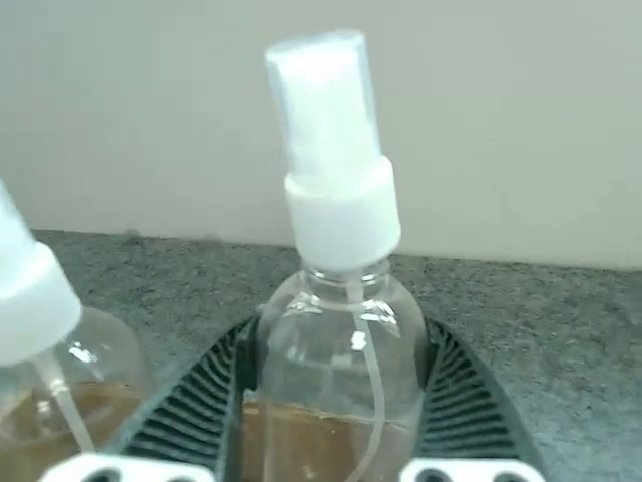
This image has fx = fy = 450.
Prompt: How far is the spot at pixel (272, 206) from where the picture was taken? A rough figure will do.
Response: 12in.

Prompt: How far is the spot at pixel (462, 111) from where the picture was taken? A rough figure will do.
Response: 10in.

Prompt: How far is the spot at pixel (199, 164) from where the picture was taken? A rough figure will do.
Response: 12in.

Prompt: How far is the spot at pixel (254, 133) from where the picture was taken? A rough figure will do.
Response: 11in.

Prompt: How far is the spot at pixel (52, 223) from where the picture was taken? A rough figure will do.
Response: 14in.

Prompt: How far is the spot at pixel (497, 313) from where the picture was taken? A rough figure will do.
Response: 10in.

